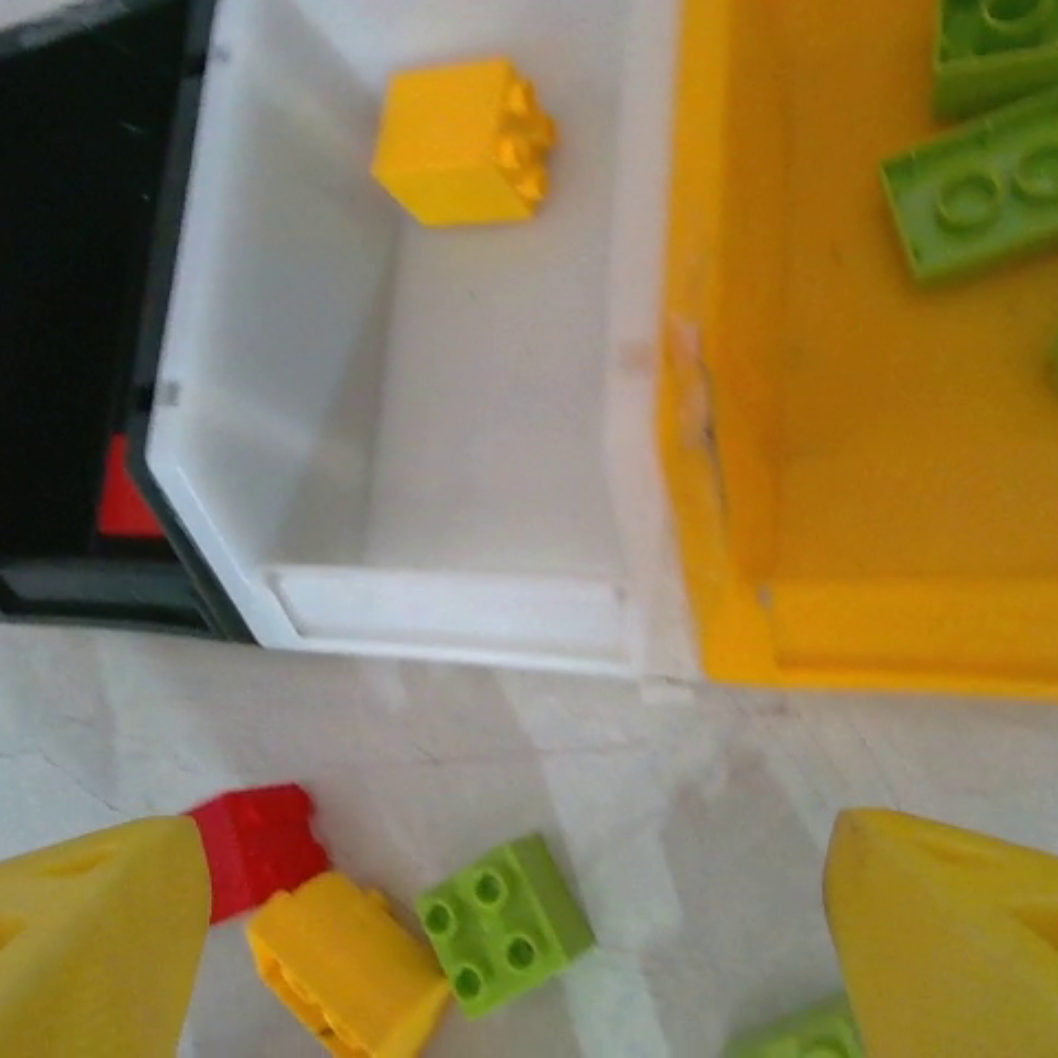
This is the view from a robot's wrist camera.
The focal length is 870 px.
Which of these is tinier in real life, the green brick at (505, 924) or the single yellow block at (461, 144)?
green brick
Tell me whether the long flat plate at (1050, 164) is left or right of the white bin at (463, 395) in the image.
right
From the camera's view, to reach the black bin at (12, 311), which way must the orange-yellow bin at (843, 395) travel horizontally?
left
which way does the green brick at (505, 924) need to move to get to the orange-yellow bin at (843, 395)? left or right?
right
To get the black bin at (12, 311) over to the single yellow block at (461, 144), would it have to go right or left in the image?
right
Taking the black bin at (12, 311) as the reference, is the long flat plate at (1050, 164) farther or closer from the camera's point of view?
closer
